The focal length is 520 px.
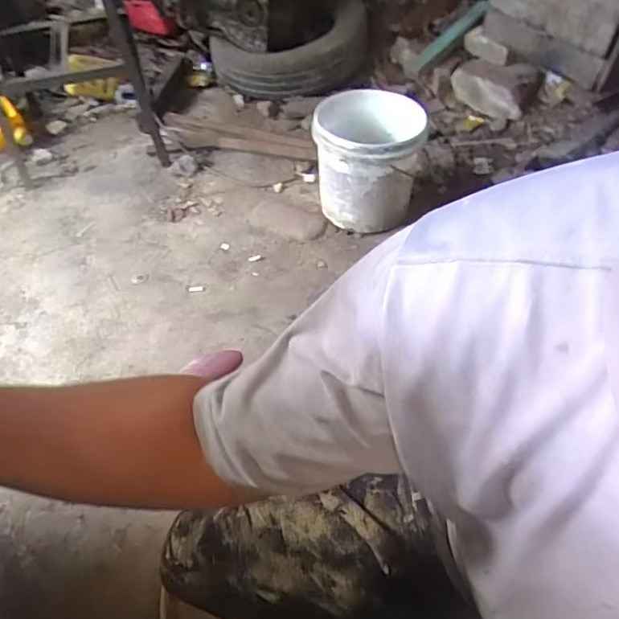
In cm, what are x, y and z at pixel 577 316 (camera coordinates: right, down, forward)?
(11.5, 0.3, 22.2)

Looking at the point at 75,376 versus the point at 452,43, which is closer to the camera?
the point at 75,376

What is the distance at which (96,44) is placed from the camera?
1.806 m

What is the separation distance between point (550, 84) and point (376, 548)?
1430 mm

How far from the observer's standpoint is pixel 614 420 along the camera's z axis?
0.710 feet

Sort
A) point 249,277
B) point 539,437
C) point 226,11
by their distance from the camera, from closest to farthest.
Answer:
point 539,437, point 249,277, point 226,11

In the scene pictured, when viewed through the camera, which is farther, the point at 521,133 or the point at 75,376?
the point at 521,133

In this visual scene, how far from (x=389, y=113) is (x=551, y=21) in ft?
1.550

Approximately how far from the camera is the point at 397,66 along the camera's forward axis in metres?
1.688

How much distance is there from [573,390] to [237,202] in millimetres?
1243

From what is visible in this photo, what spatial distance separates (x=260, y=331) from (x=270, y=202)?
1.424 feet

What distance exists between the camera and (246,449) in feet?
1.158

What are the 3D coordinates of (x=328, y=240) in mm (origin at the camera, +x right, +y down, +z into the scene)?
(47, -170, 1286)

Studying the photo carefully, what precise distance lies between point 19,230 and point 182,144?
20.73 inches

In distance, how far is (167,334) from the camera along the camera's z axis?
3.591ft

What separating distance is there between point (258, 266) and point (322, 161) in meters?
0.283

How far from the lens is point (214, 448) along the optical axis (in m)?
0.375

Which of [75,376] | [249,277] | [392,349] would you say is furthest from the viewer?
[249,277]

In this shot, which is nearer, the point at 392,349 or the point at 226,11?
the point at 392,349

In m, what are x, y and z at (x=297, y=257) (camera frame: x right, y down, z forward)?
(-0.028, -0.125, 1.252)

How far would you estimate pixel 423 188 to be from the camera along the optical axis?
129.4cm

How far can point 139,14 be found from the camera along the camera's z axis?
1815mm

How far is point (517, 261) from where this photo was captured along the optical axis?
228mm
